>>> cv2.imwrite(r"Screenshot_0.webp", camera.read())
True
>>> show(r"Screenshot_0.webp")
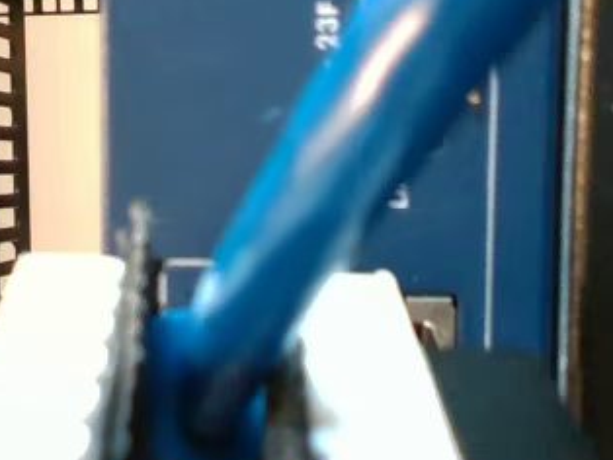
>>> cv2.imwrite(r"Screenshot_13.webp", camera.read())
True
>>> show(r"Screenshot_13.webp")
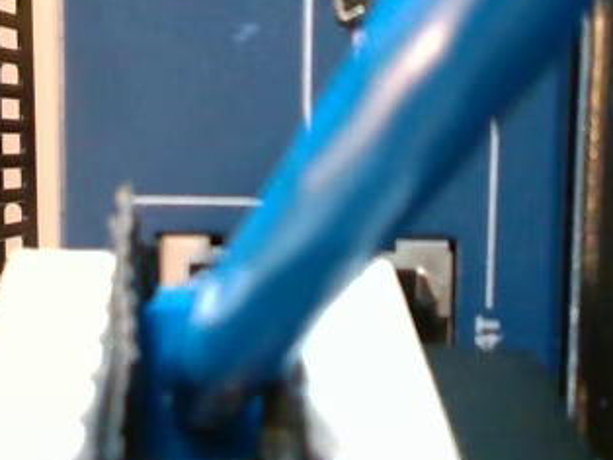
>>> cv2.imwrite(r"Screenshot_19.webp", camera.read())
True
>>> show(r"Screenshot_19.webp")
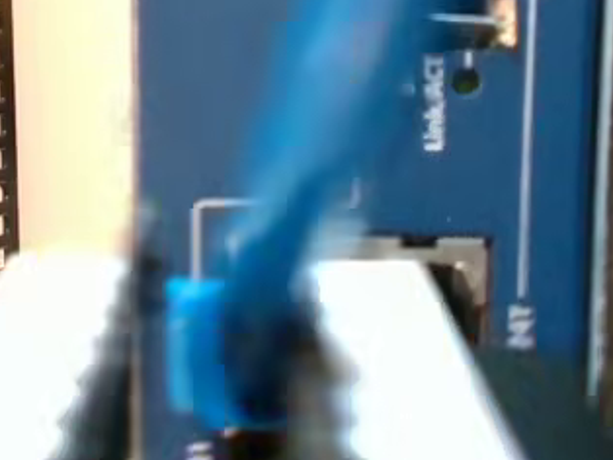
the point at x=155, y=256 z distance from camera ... 12.8 cm.
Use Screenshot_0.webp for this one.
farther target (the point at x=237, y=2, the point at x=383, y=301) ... The point at x=237, y=2.
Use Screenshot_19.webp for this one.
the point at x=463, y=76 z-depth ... 12.4 cm.
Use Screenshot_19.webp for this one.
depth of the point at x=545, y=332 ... 12.5 cm.
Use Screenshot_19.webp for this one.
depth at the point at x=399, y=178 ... 12.6 cm.
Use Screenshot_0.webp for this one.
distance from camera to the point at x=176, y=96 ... 12.6 cm.
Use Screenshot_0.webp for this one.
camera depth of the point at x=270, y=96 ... 12.4 cm.
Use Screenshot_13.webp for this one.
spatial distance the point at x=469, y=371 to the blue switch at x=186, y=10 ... 4.4 cm.
